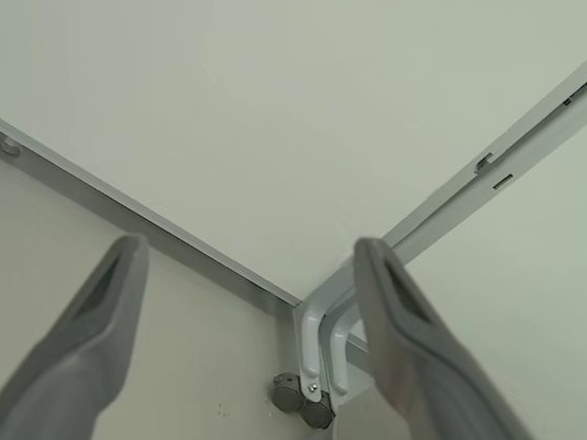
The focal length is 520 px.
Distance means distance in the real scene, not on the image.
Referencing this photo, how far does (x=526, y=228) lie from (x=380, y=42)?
0.421 metres

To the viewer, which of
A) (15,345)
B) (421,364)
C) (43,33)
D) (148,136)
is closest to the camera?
(421,364)

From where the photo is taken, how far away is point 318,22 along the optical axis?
27.19 inches

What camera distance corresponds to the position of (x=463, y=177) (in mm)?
851

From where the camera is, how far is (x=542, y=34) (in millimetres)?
728

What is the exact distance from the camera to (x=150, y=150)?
0.777 metres

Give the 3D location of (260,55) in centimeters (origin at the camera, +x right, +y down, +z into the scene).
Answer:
(-4.4, -22.5, 70.8)

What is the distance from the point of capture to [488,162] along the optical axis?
0.844 metres

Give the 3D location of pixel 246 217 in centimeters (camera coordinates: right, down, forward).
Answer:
(-7.6, -0.5, 86.1)

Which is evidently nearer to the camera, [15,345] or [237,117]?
[15,345]

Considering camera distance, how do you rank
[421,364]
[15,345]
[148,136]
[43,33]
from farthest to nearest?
[148,136] → [43,33] → [15,345] → [421,364]

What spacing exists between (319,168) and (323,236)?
5.18 inches

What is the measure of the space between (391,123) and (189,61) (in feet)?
1.004

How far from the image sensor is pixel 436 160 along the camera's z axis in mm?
828

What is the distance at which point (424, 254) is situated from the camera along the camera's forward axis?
928 millimetres

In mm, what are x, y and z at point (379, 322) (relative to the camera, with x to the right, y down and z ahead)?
(15, 18, 92)

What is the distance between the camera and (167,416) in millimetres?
693

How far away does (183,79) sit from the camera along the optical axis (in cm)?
71.7

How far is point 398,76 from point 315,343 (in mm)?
463

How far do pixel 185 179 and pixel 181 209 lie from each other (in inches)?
2.30

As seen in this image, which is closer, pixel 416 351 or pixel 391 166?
pixel 416 351

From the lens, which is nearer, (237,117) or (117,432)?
(117,432)
